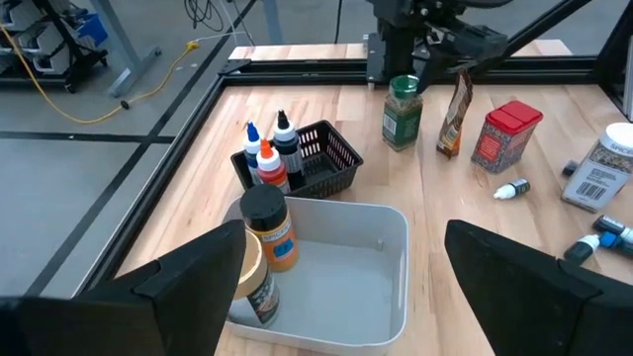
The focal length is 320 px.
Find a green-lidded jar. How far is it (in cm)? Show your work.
Location: (403, 102)
Edges: (396, 150), (408, 75)
Apparent size = √((408 − 396)² + (150 − 75)²) = 76 px
Real size ≈ 11.3 cm
Depth = focal length × real size ÷ apparent size = 320 × 11.3 ÷ 76 = 47.6 cm
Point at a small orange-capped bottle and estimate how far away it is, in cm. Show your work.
Location: (271, 168)
Edges: (257, 170), (283, 164)
Apparent size = √((283 − 257)² + (170 − 164)²) = 27 px
Real size ≈ 3.2 cm
Depth = focal length × real size ÷ apparent size = 320 × 3.2 ÷ 27 = 37.9 cm
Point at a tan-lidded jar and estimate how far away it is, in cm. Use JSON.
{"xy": [253, 308], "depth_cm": 30.9}
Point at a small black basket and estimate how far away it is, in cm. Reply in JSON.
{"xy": [332, 161], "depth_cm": 49.7}
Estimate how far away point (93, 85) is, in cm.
246.3
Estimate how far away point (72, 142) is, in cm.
200.4
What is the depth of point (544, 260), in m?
0.073
